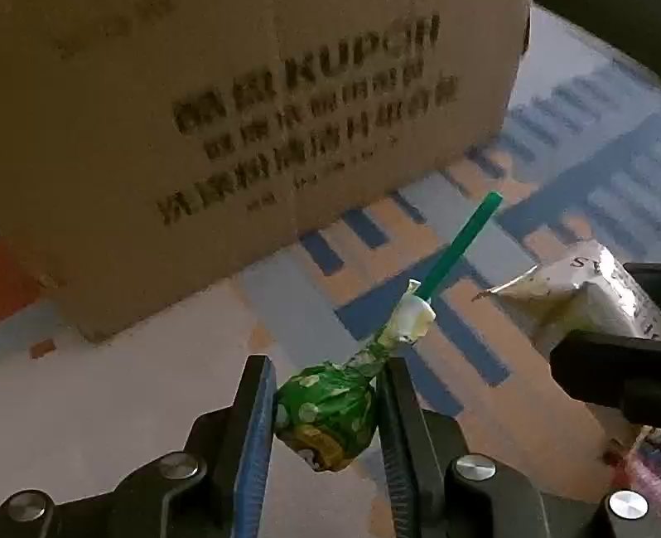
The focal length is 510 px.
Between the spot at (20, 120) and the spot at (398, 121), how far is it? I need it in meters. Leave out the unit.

0.144

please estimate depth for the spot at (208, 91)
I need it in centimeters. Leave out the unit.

14.4

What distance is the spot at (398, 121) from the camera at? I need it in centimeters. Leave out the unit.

20.3

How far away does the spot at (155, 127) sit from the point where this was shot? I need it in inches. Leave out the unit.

5.6

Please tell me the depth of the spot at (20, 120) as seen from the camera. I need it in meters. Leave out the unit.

0.115

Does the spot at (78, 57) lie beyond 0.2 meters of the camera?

No

